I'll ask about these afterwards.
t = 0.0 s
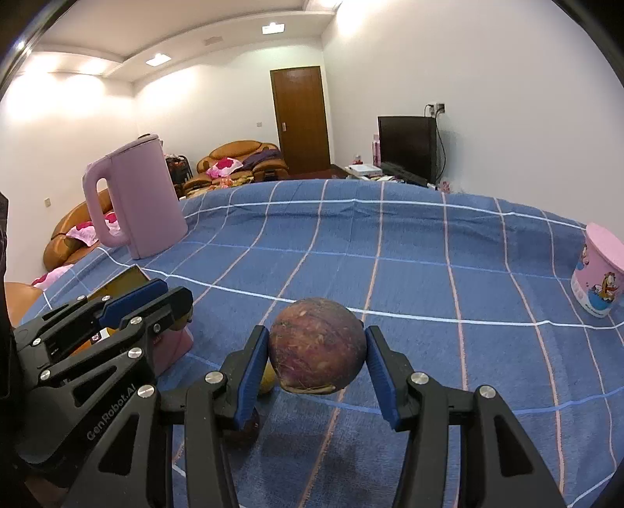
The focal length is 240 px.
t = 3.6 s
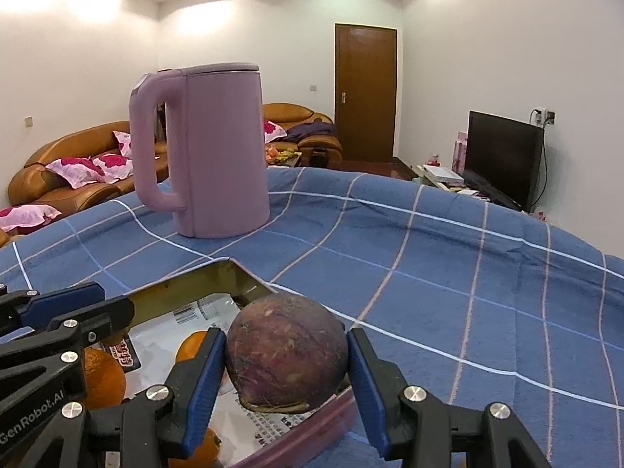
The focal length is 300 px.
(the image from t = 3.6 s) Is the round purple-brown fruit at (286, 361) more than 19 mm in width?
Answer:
yes
